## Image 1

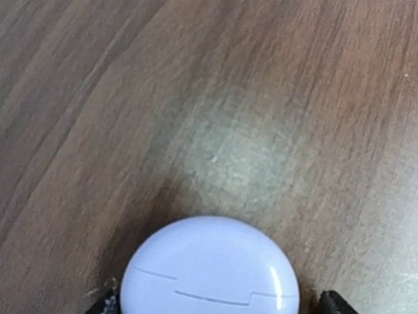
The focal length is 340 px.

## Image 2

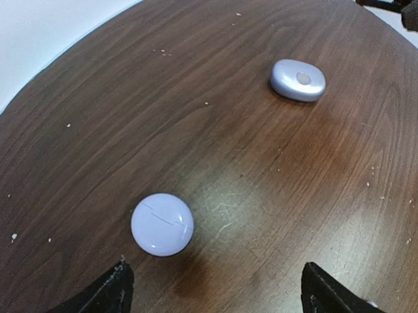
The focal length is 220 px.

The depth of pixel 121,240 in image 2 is 168 millimetres.
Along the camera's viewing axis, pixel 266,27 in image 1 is 118 millimetres out.
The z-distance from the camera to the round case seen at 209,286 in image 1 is 82 millimetres.
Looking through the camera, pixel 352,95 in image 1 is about 112 millimetres away.
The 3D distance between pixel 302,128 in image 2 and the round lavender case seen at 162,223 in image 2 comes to 163 millimetres.
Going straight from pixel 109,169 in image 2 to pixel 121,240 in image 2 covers 67 millimetres.
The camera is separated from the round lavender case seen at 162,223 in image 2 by 156 millimetres.
